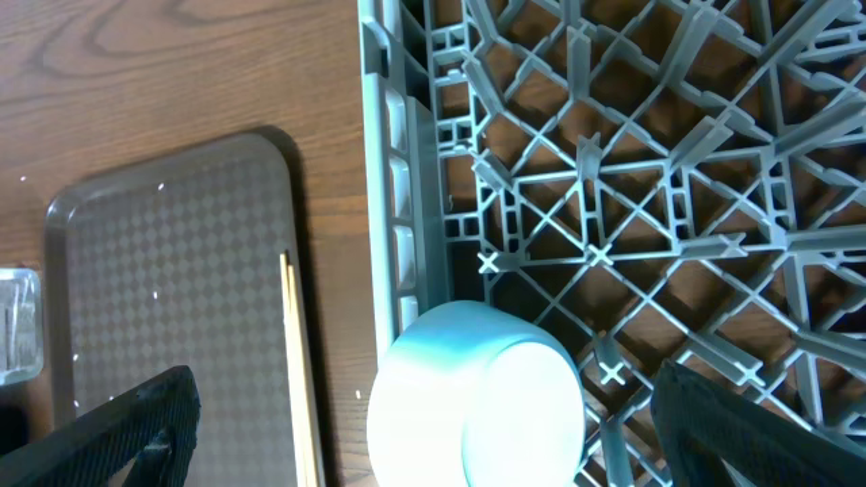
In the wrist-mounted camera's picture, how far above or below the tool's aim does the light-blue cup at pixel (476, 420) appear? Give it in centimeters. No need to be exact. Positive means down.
8
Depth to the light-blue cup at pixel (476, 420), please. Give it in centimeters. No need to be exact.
19
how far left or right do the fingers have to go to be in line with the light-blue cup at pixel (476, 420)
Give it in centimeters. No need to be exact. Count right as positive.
2
